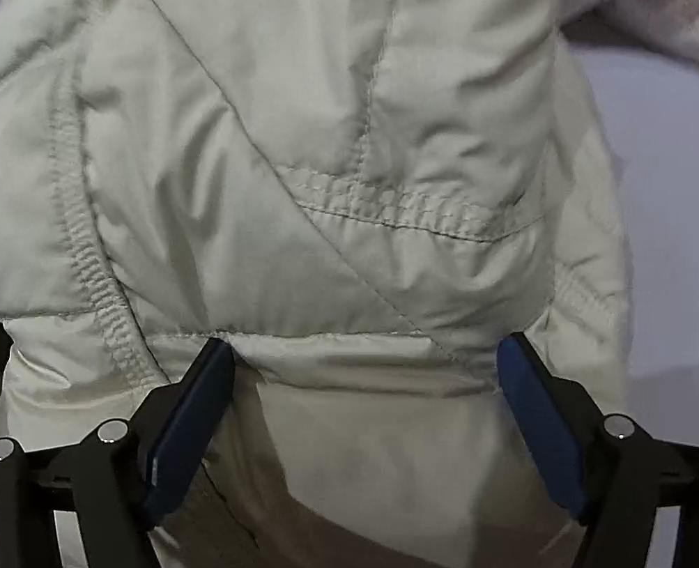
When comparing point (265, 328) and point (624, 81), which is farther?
point (624, 81)

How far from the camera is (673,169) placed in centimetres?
17.1

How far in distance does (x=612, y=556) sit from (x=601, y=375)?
0.08 m

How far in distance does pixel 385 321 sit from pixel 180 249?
5.5cm

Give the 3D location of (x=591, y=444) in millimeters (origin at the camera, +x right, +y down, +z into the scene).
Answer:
(46, 33, 70)

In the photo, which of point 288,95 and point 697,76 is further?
point 697,76

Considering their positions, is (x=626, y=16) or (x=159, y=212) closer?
(x=159, y=212)

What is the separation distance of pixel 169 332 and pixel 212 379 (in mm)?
23

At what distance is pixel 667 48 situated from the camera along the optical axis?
181 mm

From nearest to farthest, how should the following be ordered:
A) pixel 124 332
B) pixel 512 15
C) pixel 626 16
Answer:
pixel 512 15, pixel 124 332, pixel 626 16

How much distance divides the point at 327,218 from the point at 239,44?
5.1 cm

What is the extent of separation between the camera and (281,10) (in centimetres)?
9.3

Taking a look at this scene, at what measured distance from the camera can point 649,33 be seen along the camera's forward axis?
0.18m

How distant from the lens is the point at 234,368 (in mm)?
114

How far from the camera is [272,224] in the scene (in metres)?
0.10

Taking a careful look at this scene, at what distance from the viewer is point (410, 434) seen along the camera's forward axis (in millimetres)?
114

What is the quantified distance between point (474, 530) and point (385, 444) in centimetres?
3.9

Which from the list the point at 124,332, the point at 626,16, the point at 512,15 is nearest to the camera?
the point at 512,15

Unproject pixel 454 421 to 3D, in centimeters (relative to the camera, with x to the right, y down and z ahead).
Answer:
(2.9, 4.0, 11.5)

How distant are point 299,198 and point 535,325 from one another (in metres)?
0.07

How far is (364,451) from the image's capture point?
0.11 m

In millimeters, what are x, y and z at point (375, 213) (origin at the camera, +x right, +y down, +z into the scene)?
(6, -16, 97)

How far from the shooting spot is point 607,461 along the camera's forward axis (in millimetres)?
66
